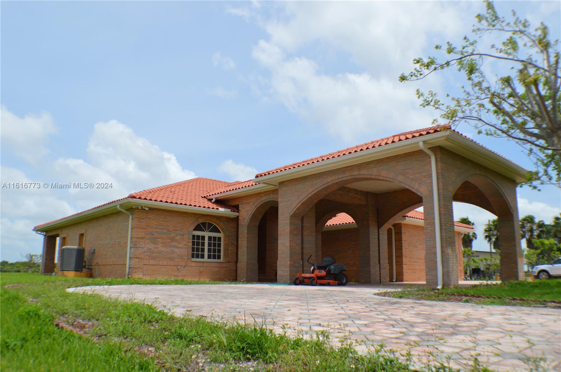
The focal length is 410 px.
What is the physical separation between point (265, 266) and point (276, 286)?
6.67 m

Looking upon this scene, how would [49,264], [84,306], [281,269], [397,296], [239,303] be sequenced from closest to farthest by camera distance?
1. [84,306]
2. [239,303]
3. [397,296]
4. [281,269]
5. [49,264]

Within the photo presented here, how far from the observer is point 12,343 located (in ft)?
13.5

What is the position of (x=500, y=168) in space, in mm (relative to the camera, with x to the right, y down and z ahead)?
(7841, -612, 14641)

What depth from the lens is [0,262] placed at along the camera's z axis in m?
12.6

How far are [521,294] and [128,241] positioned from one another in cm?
1368

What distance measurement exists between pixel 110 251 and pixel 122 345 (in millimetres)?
14991

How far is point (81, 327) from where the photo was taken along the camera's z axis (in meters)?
5.21

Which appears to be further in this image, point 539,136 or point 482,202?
point 482,202

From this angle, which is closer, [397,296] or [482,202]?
[397,296]

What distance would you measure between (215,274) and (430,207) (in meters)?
10.4

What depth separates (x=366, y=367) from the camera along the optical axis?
3.56 m

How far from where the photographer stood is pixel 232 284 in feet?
48.3

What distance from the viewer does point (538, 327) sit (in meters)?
5.02

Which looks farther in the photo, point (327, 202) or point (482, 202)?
point (327, 202)

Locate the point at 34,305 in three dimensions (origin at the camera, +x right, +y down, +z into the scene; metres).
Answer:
(-3.48, 1.69, 5.80)

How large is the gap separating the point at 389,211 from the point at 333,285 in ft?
16.2

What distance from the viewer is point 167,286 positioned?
44.0 ft

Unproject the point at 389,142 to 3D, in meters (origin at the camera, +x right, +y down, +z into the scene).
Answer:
(3.26, -1.30, 12.30)

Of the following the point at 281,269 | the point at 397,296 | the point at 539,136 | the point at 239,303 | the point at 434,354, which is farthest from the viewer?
the point at 281,269

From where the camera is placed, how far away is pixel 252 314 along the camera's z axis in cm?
642

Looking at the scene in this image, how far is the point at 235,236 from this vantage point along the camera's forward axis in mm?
19312

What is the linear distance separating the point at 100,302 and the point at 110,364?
3.55m
